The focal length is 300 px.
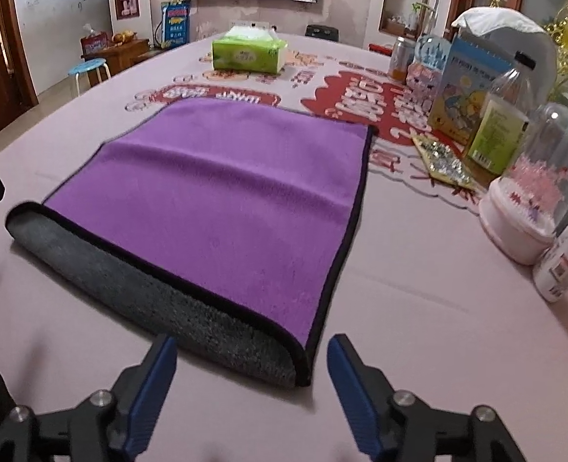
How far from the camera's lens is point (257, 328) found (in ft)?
0.548

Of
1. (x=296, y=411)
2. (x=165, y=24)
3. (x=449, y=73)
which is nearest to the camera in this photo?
(x=296, y=411)

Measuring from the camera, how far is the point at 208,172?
279 mm

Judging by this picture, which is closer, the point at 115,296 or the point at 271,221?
the point at 115,296

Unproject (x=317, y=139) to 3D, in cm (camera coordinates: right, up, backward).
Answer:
(4.2, 11.1, -34.9)

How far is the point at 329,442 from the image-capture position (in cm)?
14.1

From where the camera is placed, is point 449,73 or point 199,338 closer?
point 199,338

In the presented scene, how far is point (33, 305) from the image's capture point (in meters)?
0.169

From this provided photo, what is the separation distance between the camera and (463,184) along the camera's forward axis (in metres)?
0.335

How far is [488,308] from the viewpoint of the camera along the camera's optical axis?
0.218 metres

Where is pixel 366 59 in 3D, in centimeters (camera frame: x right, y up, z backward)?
(25.1, 50.4, -75.5)

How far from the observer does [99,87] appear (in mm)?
485

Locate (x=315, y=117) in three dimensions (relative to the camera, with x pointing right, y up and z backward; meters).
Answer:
(0.046, 0.159, -0.396)

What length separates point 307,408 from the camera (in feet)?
0.505

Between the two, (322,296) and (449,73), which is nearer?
(322,296)

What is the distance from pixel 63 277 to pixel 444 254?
1.103ft

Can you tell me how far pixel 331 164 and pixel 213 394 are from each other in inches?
9.83

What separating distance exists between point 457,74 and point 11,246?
63.3cm

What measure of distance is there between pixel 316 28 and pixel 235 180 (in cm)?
200.1

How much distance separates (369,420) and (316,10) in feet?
7.902

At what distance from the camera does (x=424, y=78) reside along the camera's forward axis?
49.5cm

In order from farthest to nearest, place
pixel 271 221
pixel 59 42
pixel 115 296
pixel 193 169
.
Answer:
1. pixel 59 42
2. pixel 193 169
3. pixel 271 221
4. pixel 115 296

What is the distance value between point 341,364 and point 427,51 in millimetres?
703
